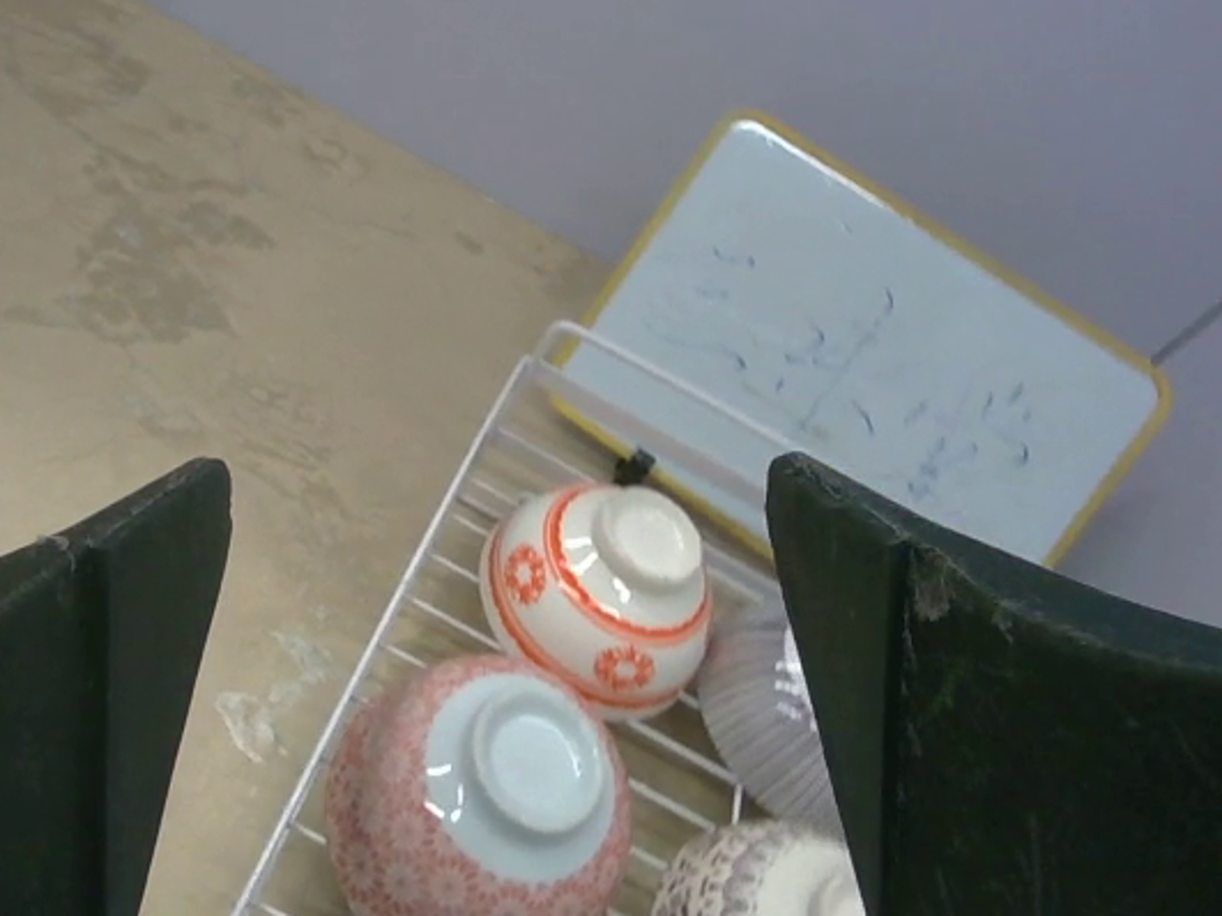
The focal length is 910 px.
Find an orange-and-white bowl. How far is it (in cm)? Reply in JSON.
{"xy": [592, 581], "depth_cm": 37.5}
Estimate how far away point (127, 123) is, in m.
0.604
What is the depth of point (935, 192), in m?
0.610
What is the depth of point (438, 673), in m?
0.330
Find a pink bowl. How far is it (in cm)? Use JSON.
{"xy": [484, 806], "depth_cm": 28.6}
